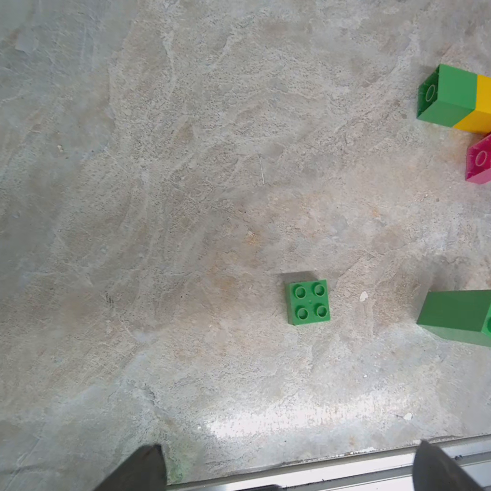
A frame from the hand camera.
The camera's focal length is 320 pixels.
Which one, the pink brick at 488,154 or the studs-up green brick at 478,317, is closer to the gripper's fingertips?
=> The studs-up green brick
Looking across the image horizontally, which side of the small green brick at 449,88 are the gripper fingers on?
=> Left
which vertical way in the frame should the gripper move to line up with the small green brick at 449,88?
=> Up
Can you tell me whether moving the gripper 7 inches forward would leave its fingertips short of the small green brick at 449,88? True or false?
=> True
